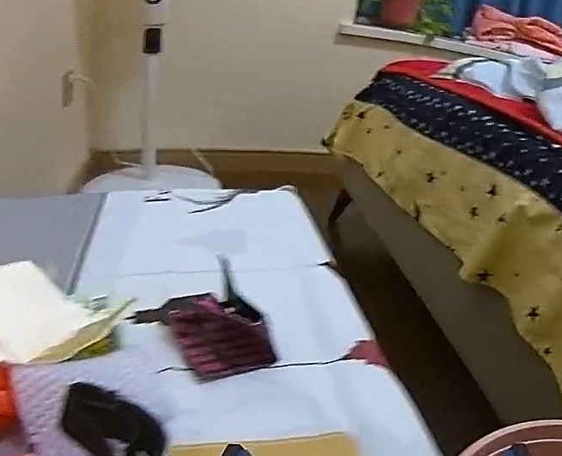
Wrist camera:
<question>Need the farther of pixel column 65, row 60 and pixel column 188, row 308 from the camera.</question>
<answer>pixel column 65, row 60</answer>
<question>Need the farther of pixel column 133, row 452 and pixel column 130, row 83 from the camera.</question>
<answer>pixel column 130, row 83</answer>
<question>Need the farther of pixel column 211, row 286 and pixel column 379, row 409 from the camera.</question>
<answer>pixel column 211, row 286</answer>
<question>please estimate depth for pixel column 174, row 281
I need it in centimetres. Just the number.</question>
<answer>45</answer>
